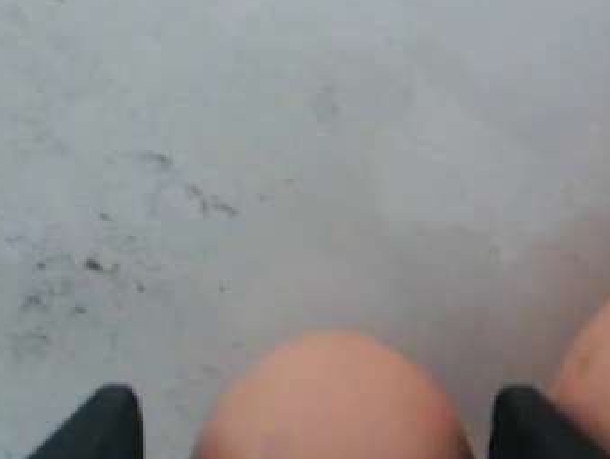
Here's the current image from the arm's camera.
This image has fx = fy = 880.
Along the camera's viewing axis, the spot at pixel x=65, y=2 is 0.136m out.
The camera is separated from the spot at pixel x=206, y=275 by 0.141m.
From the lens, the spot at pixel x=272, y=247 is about 0.140m away.
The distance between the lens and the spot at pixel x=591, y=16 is 0.134m.
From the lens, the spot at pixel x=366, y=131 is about 0.137m away.
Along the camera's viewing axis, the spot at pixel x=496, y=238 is 0.139m out.
